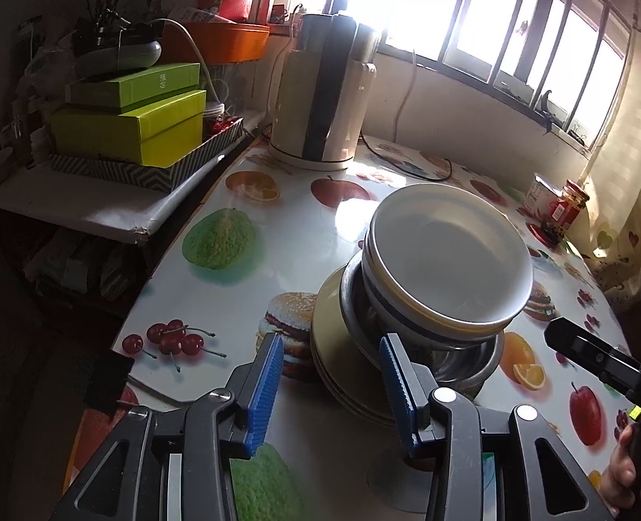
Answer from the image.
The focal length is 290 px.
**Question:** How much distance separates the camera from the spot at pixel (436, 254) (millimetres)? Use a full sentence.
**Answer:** The camera is separated from the spot at pixel (436, 254) by 197 mm.

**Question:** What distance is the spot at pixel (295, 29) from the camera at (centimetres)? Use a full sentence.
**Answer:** The range from the camera to the spot at pixel (295, 29) is 48 cm.

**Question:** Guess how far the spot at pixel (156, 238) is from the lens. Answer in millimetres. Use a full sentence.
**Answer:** The camera sees the spot at pixel (156, 238) at a depth of 308 mm.

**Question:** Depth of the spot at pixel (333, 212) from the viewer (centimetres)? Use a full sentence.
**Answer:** The spot at pixel (333, 212) has a depth from the camera of 34 cm.

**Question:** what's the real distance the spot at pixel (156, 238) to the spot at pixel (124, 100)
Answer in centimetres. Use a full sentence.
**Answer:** The vector from the spot at pixel (156, 238) to the spot at pixel (124, 100) has a length of 19 cm.

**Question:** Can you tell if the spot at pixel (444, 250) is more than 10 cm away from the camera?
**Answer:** Yes

